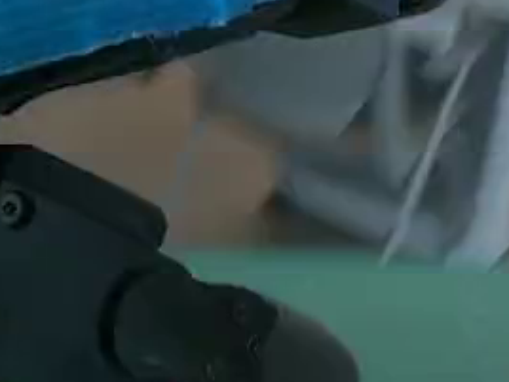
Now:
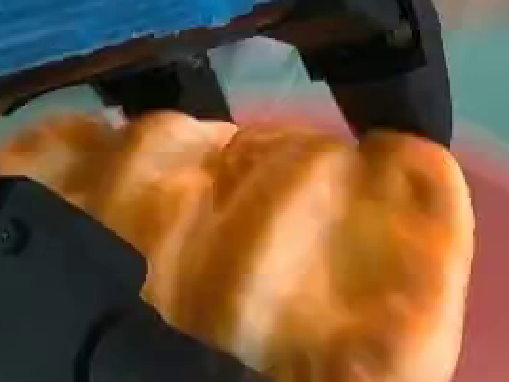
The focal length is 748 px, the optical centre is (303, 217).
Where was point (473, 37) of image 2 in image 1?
out of view
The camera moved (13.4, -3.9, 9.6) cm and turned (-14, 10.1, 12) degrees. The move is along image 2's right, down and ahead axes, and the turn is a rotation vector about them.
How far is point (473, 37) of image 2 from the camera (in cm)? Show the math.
Match in image 1: out of view, so can't triangulate
Depth ≈ 46.4 cm
